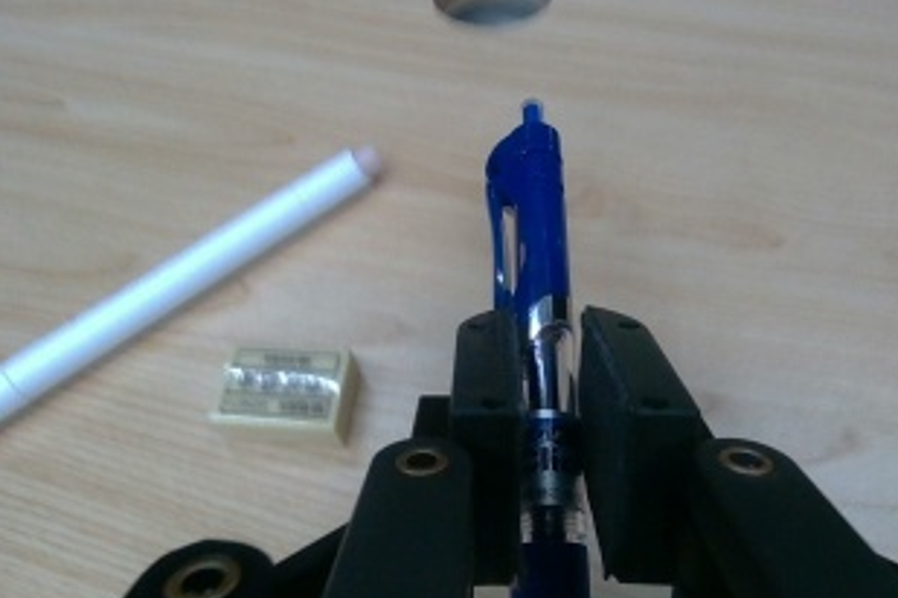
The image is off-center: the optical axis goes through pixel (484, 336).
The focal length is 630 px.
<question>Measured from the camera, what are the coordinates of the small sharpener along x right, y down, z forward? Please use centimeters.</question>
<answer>-4.9, 1.3, 15.4</answer>
